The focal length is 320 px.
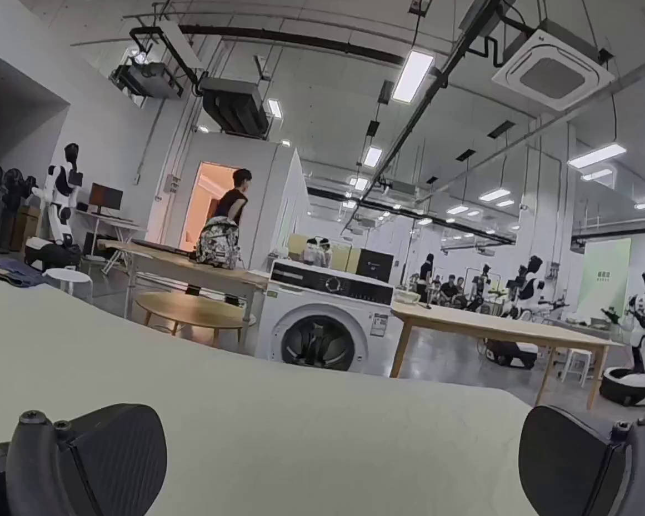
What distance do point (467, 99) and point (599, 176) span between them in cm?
435.3

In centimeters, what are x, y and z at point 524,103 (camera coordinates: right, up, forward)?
(440.0, 342.6, 546.1)

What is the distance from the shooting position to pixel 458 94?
608.0 centimetres

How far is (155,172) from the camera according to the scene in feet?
18.323

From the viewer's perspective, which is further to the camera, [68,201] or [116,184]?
[116,184]

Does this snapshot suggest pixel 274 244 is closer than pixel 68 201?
No

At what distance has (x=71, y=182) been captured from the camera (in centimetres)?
293.0

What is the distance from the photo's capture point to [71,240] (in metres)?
3.026

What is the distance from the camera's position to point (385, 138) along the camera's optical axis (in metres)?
9.022

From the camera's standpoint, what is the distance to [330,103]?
26.270ft

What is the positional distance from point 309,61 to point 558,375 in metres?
7.670

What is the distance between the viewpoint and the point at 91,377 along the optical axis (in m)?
0.503

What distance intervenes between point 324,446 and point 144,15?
601.4 cm

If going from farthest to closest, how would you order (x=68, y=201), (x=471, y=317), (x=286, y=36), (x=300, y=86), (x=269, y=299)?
1. (x=300, y=86)
2. (x=286, y=36)
3. (x=68, y=201)
4. (x=471, y=317)
5. (x=269, y=299)

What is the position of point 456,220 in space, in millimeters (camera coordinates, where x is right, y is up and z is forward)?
(3790, 1066, 8349)

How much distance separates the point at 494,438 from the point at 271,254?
19.827 feet

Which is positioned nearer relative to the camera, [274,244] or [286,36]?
[286,36]

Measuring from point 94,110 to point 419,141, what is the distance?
8.341 m

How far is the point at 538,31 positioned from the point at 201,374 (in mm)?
3457

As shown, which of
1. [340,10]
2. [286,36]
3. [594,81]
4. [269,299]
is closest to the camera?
[269,299]

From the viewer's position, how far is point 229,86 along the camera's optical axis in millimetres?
4849

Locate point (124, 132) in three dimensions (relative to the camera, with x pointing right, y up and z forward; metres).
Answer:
(-3.913, 2.425, 5.129)

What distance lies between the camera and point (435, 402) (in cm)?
79.3
